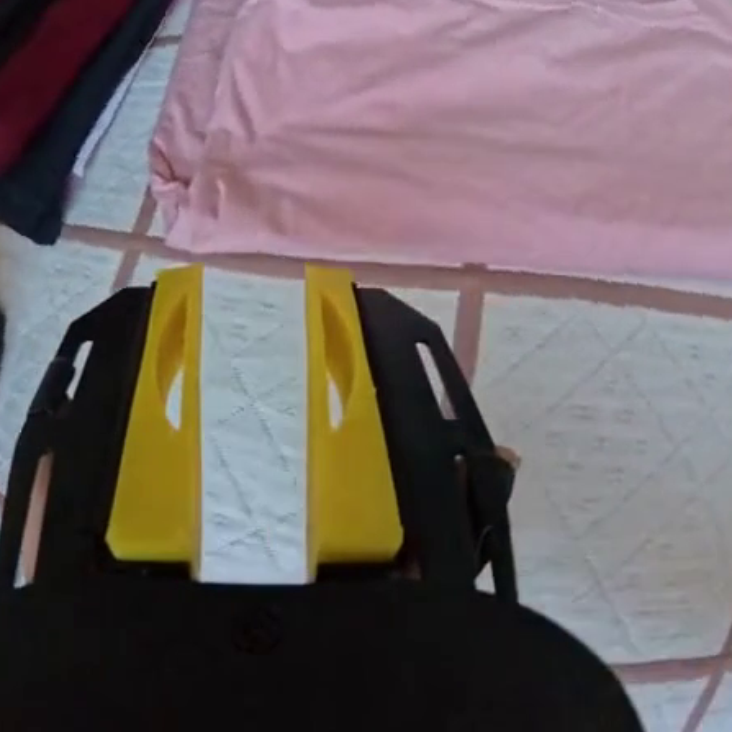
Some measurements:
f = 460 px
Give me the depth of the spot at pixel (637, 423). Answer in metres. A rough figure will do.
Answer:
~0.23 m.
which of the spot at pixel (174, 474) and the spot at pixel (534, 523) does the camera see from farther away
Answer:
The spot at pixel (534, 523).
Depth estimate for the spot at pixel (570, 149), please. Answer in metres. A rough figure will do.
Answer:
~0.26 m.
